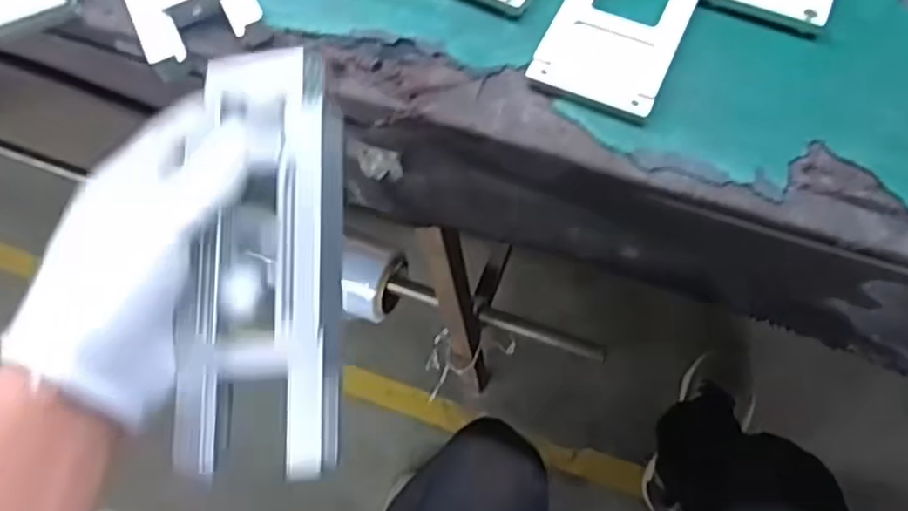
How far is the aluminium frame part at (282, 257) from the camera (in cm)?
31.5
